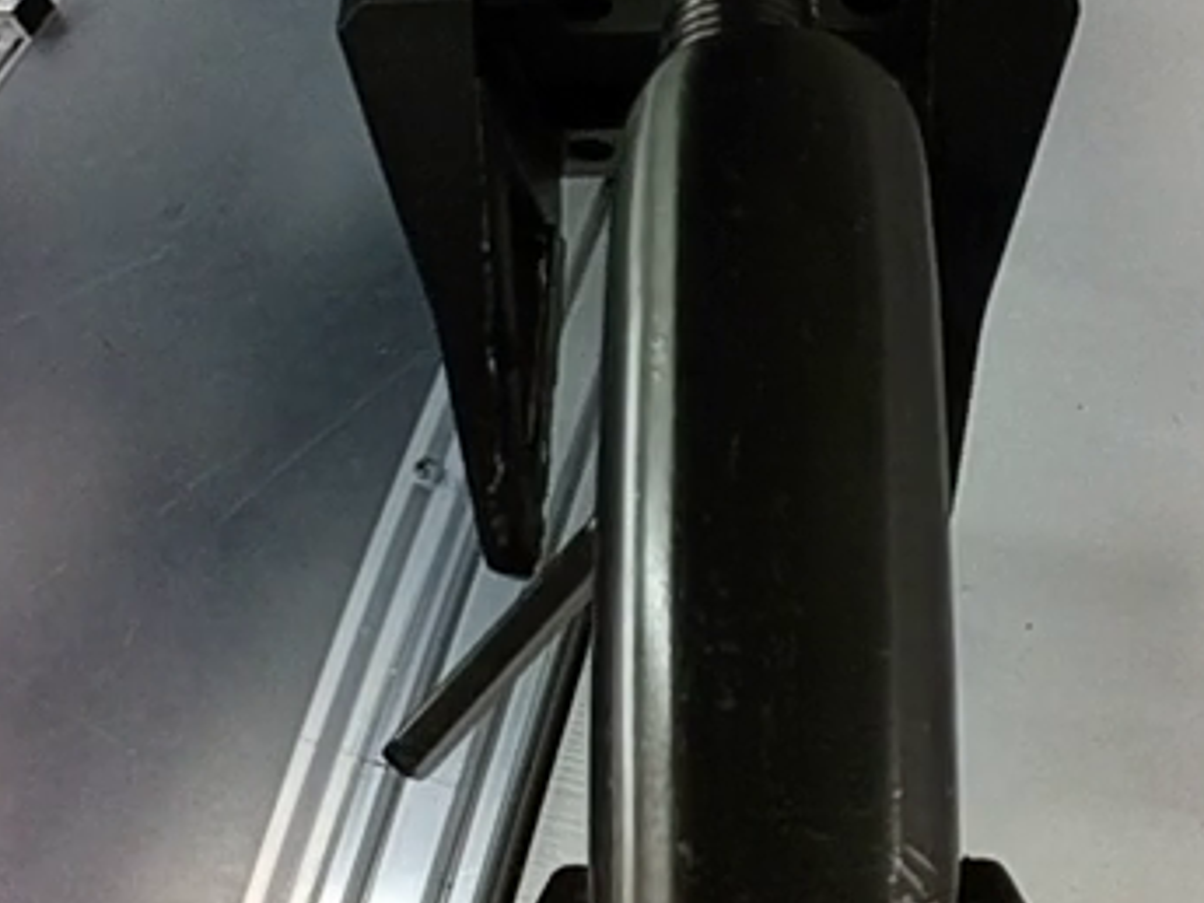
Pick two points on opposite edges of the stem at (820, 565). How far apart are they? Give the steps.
Actual span ≈ 2.6 cm
Edges: (596, 565), (950, 565)
Span in pixels = 950 - 596 = 354 px
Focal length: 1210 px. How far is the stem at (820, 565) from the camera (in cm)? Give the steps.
Distance from the camera = focal length · actual span / span in pixels = 1210 · 2.6 / 354 = 8.9 cm
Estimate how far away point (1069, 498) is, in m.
0.462
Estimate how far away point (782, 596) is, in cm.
8.2
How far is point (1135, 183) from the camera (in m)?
0.550
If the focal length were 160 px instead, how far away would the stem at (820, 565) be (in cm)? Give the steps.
Distance from the camera = focal length · actual span / span in pixels = 160 · 2.6 / 354 = 1.2 cm
